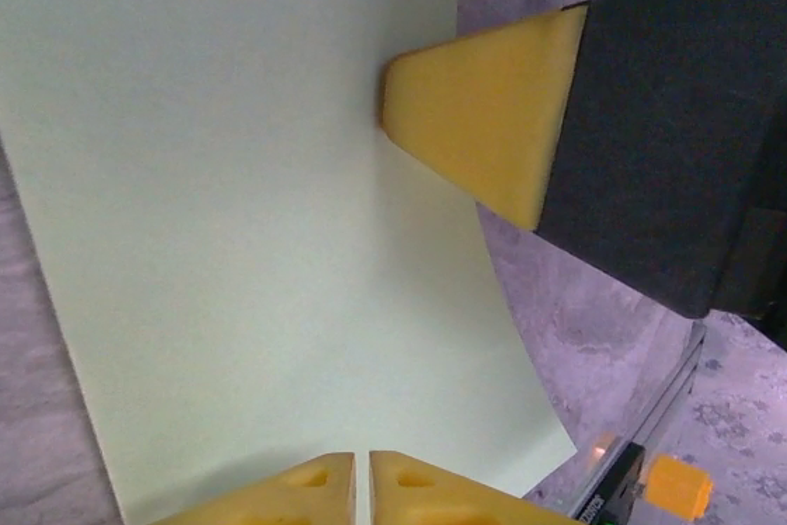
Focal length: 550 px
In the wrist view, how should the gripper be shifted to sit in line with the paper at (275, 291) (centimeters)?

Left: 1.6 centimeters, up: 2.4 centimeters.

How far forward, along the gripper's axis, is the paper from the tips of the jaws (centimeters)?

2.3 centimeters.

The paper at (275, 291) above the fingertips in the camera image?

Yes.

